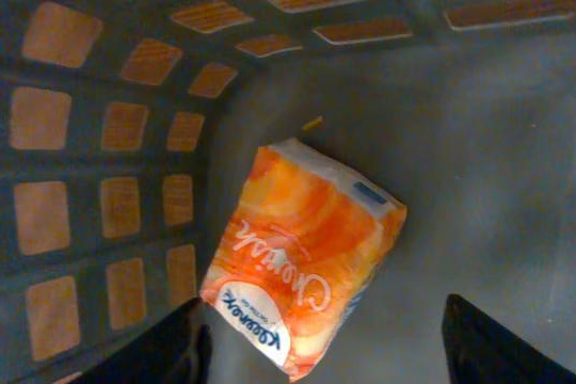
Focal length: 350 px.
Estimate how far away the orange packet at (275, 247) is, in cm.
12.3
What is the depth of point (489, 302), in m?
0.115
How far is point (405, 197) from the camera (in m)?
0.123
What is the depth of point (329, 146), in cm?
13.4
